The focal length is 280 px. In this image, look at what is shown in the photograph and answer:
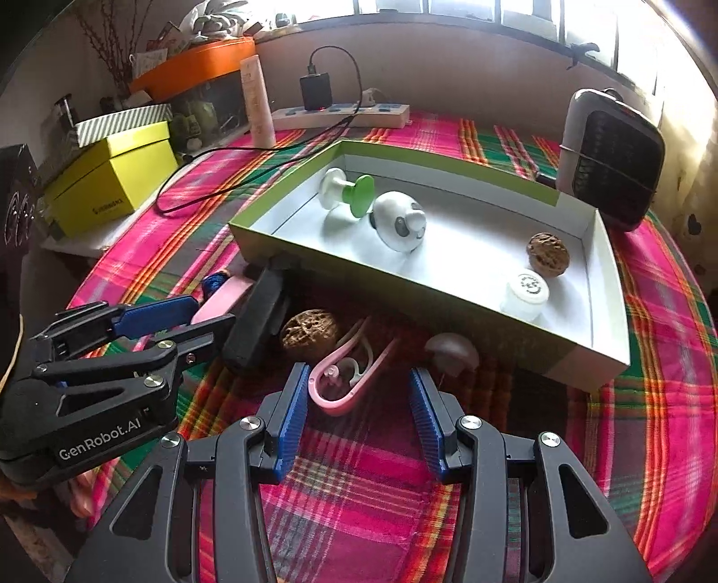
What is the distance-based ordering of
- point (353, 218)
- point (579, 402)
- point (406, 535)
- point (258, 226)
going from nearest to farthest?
point (406, 535), point (579, 402), point (258, 226), point (353, 218)

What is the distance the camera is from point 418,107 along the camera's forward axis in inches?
17.35

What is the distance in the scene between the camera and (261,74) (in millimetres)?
254

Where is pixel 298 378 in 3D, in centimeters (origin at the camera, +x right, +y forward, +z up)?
(-2.3, 10.4, -3.1)

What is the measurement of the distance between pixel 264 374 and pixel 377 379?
0.192 feet

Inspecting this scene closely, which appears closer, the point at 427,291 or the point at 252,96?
the point at 427,291

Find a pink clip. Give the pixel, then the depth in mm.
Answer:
(350,377), 119 mm

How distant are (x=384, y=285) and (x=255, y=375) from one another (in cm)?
8.1

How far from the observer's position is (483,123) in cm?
38.9

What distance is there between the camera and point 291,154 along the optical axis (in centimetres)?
31.1

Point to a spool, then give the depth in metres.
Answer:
[346, 191], 0.189 metres

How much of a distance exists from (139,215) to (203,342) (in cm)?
32.1

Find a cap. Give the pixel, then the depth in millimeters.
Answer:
(525, 292), 129 millimeters

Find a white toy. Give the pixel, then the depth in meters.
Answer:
(397,222), 0.162 meters

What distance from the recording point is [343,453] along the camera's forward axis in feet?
0.357

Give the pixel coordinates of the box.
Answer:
[606, 287]

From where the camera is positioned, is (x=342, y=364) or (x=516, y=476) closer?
(x=516, y=476)

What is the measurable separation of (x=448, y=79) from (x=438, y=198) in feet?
1.275

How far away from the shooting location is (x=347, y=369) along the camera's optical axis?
12.0cm

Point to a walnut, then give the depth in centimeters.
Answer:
(548,251), 14.1 centimeters

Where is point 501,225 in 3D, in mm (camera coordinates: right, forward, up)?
(114, 191, 60)

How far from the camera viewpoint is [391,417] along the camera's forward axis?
4.64 inches

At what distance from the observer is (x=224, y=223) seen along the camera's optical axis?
0.745 feet
